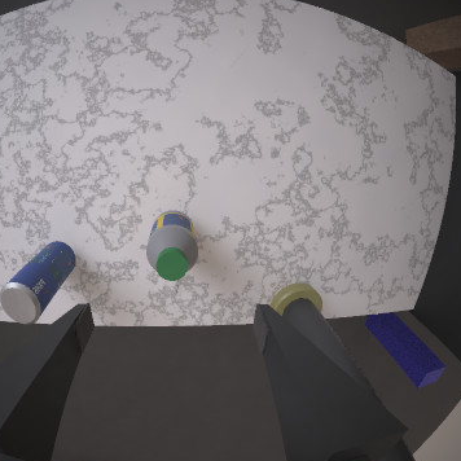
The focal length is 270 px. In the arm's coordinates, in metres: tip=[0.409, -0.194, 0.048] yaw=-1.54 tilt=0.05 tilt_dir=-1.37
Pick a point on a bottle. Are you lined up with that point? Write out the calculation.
Bottle: pixel (172, 245)
Where the gripper would land: (173, 243)
Error right in the picture ~ 0.000 m
Error up in the picture ~ -0.001 m
Picture right, in the arm's axes = (cos(yaw), sin(yaw)) = (cos(-1.54), sin(-1.54)) = (0.031, -1.000)
Picture up, in the arm's axes = (-sin(yaw), cos(yaw)) = (1.000, 0.031)
Move = error right * picture right + error up * picture up = 0.000 * (0.031, -1.000) + (-0.001) * (1.000, 0.031) = (-0.001, 0.000) m
Target = tip + move = (0.409, -0.194) + (-0.001, 0.000) = (0.408, -0.194) m
Length of the move = sqrt((-0.001)**2 + 0.000**2) = 0.001 m
Lined up (within 0.02 m)? 0.001 < 0.02, so yes
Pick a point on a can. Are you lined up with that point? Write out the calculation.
Can: pixel (38, 282)
Where the gripper would land: (173, 243)
Error right in the picture ~ -0.148 m
Error up in the picture ~ -0.034 m
Picture right, in the arm's axes = (cos(yaw), sin(yaw)) = (cos(-1.54), sin(-1.54)) = (0.031, -1.000)
Picture up, in the arm's axes = (-sin(yaw), cos(yaw)) = (1.000, 0.031)
Move = error right * picture right + error up * picture up = -0.148 * (0.031, -1.000) + (-0.034) * (1.000, 0.031) = (-0.039, 0.147) m
Target = tip + move = (0.409, -0.194) + (-0.039, 0.147) = (0.370, -0.047) m
Length of the move = sqrt((-0.039)**2 + 0.147**2) = 0.152 m
Lined up (within 0.02 m)? 0.152 >= 0.02, so no
